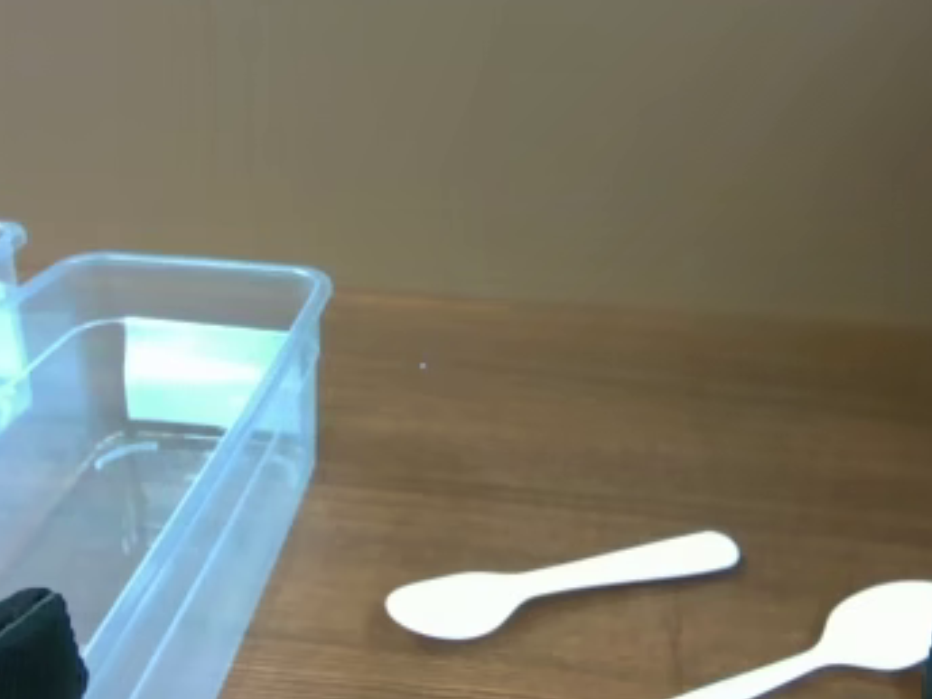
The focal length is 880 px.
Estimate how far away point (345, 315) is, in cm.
59.8
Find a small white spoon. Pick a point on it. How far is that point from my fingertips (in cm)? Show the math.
Where the fingertips would meet: pixel (499, 639), depth ≈ 9.5 cm
Small white spoon: pixel (459, 605), depth ≈ 35.5 cm
Forward = object depth - fingertip depth = 35.5 - 9.5 = 26.0 cm
Right of the fingertips ≈ -1.7 cm
Down from the fingertips ≈ 8.2 cm
Straight-line distance = √(forward² + right² + down²) = √(26.0² + (-1.7)² + 8.2²) = 27.3 cm
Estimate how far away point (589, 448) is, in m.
0.468
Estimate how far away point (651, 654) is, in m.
0.340
